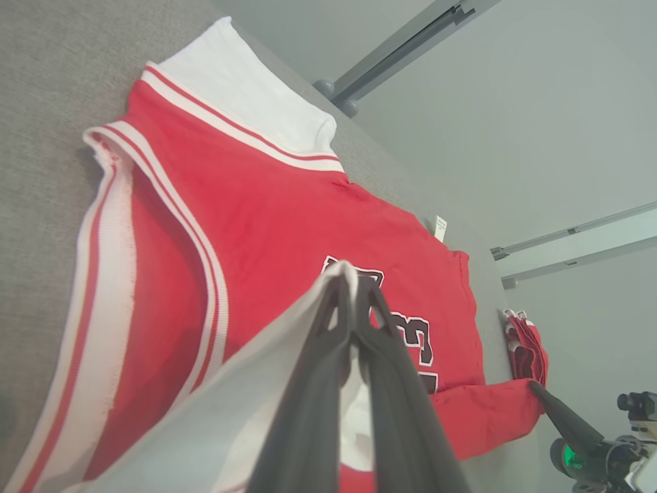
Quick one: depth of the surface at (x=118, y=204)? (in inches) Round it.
6 inches from the camera.
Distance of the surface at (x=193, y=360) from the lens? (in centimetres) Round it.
Close to 16 centimetres.
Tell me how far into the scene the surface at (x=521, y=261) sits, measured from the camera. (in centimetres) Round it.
It's about 114 centimetres away.
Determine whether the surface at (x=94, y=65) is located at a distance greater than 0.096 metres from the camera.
yes
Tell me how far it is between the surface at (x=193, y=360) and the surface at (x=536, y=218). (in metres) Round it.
Approximately 1.21 metres.
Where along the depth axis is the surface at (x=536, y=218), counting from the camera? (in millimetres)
About 1087 millimetres.
